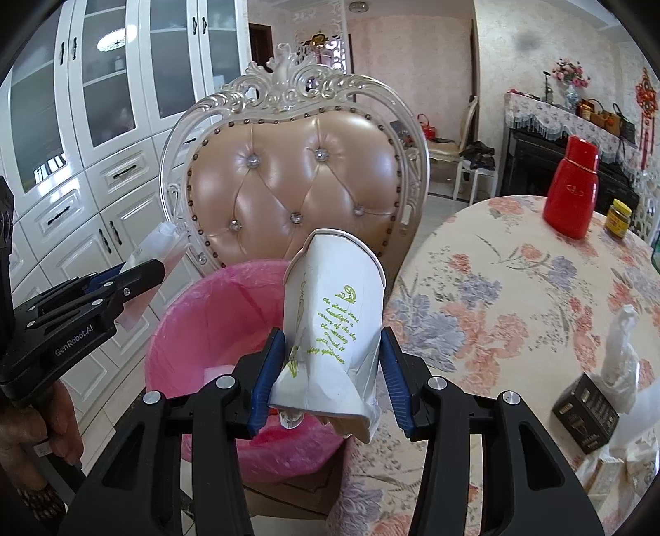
When the surface at x=426, y=74 and the surface at x=169, y=282 are compared by distance to the camera, the closer is the surface at x=169, y=282.
In the real scene, the surface at x=169, y=282 and the surface at x=473, y=177 are separated by 2.51 meters, point to point.
Comparing the surface at x=466, y=84 and the surface at x=522, y=178, the more distant object is the surface at x=466, y=84.
In camera coordinates, the surface at x=473, y=177 has a depth of 1.97 meters.
The real-world distance between the surface at x=247, y=243 and the surface at x=426, y=74 is approximately 3.85 meters.
From where the picture was taken, the surface at x=224, y=125 is about 0.40 meters away.
